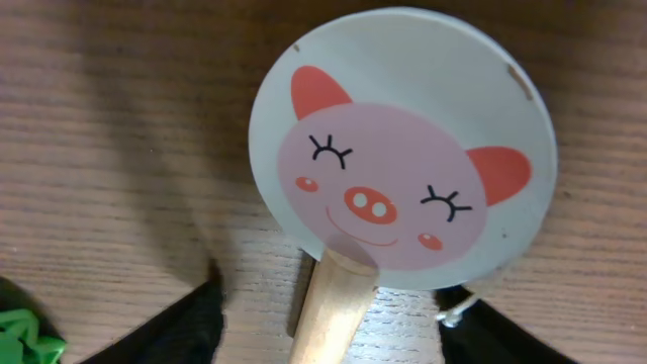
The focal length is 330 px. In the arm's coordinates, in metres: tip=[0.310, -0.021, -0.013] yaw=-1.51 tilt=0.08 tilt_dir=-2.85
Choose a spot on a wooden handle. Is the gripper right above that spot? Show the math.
Wooden handle: pixel (329, 313)
Spot straight below the gripper: (323, 298)
Offset right in the image ≈ 0.001 m
Offset up in the image ≈ 0.017 m, after correcting for the viewing angle (in raw pixels, the point is below the landing spot)
Image right, in the arm's axes = (cos(yaw), sin(yaw)) = (cos(-1.51), sin(-1.51)) = (0.061, -0.998)
Image up, in the arm's axes = (-sin(yaw), cos(yaw)) = (0.998, 0.061)
Move = offset right · image right + offset up · image up = 0.001 · (0.061, -0.998) + 0.017 · (0.998, 0.061) = (0.017, 0.000) m
Target = tip + move = (0.310, -0.021) + (0.017, 0.000) = (0.327, -0.021) m
Length of the move = √(0.017² + 0.000²) = 0.017 m
Lined up (within 0.02 m)? 0.017 < 0.02, so yes
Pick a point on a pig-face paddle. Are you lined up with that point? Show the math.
Pig-face paddle: pixel (404, 152)
Spot straight below the gripper: (323, 298)
Offset right in the image ≈ 0.012 m
Offset up in the image ≈ 0.056 m
Image right, in the arm's axes = (cos(yaw), sin(yaw)) = (cos(-1.51), sin(-1.51)) = (0.061, -0.998)
Image up, in the arm's axes = (-sin(yaw), cos(yaw)) = (0.998, 0.061)
Move = offset right · image right + offset up · image up = 0.012 · (0.061, -0.998) + 0.056 · (0.998, 0.061) = (0.057, -0.009) m
Target = tip + move = (0.310, -0.021) + (0.057, -0.009) = (0.367, -0.030) m
Length of the move = √(0.057² + (-0.009)²) = 0.058 m
Lined up (within 0.02 m)? 0.058 ≥ 0.02, so no
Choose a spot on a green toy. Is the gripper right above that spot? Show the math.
Green toy: pixel (22, 339)
Spot straight below the gripper: (323, 298)
Offset right in the image ≈ -0.089 m
Offset up in the image ≈ -0.013 m
Image right, in the arm's axes = (cos(yaw), sin(yaw)) = (cos(-1.51), sin(-1.51)) = (0.061, -0.998)
Image up, in the arm's axes = (-sin(yaw), cos(yaw)) = (0.998, 0.061)
Move = offset right · image right + offset up · image up = -0.089 · (0.061, -0.998) + (-0.013) · (0.998, 0.061) = (-0.018, 0.088) m
Target = tip + move = (0.310, -0.021) + (-0.018, 0.088) = (0.292, 0.067) m
Length of the move = √((-0.018)² + 0.088²) = 0.090 m
Lined up (within 0.02 m)? 0.090 ≥ 0.02, so no
